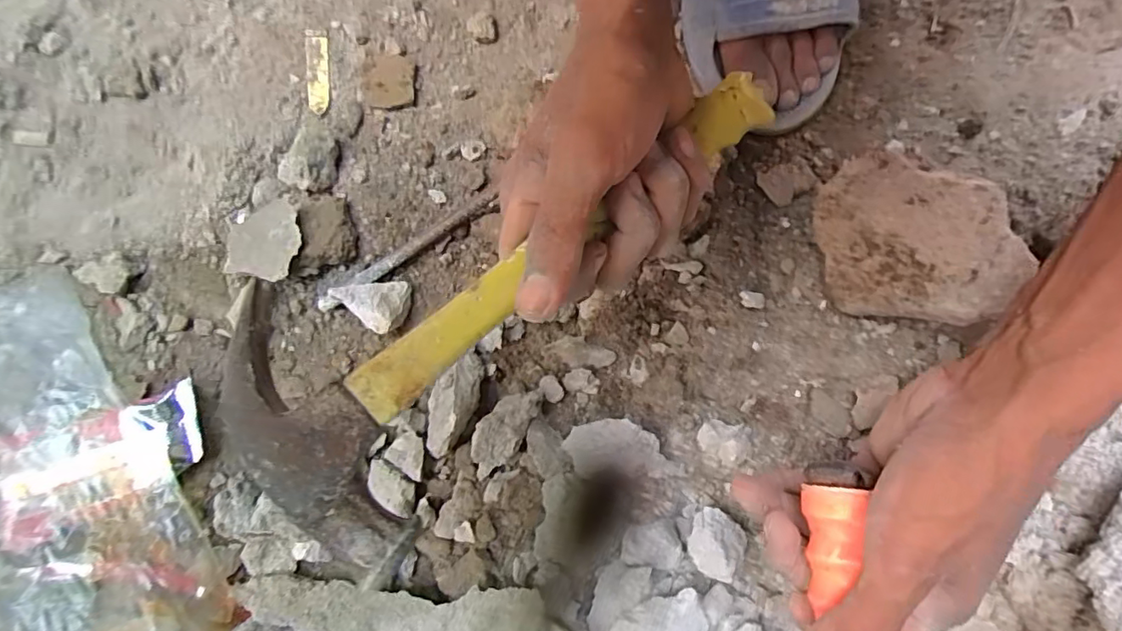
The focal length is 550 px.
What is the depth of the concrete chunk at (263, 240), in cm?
35.1
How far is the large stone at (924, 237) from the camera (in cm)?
33.9
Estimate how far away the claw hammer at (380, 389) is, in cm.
23.2
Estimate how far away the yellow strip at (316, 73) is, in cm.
38.3
